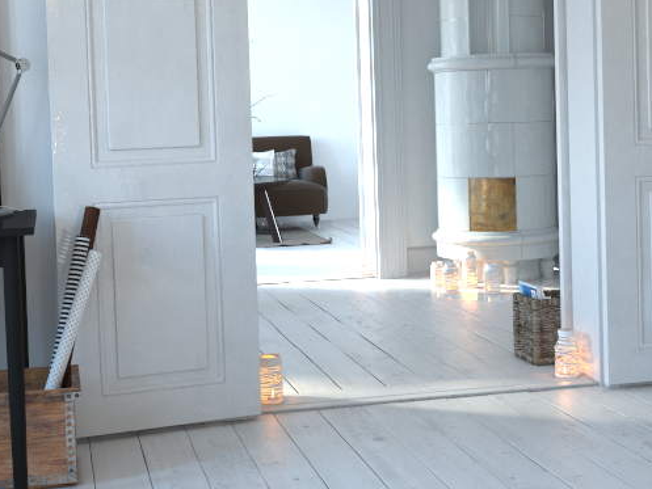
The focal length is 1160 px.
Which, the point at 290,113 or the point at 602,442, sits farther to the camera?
the point at 290,113

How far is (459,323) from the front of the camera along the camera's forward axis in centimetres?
568

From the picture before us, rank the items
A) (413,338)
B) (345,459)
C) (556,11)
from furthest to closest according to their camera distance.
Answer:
(413,338) > (556,11) > (345,459)

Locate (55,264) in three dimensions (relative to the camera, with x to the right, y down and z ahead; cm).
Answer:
(-86, 6, 369)

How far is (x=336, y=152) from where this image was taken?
11.2m

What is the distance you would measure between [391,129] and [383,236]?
2.19 feet

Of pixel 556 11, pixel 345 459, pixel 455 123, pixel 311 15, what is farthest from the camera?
pixel 311 15

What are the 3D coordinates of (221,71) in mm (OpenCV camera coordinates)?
(-348, -574, 3819)

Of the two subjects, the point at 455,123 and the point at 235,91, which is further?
the point at 455,123

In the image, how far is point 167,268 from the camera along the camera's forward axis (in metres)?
3.81

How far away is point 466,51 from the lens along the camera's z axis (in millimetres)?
6787

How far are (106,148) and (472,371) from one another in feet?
5.83

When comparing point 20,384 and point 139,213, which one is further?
point 139,213

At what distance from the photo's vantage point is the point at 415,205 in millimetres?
7298

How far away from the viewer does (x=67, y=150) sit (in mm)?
3652

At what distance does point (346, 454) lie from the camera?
11.7ft

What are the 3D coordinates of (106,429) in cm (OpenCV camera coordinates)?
(-71, 59, 379)

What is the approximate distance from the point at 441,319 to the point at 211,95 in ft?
7.76

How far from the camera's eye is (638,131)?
4.20m

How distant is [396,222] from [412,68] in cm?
96

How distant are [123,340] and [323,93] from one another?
7.59 meters

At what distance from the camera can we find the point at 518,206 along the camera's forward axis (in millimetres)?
6776

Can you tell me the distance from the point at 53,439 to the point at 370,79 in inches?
168
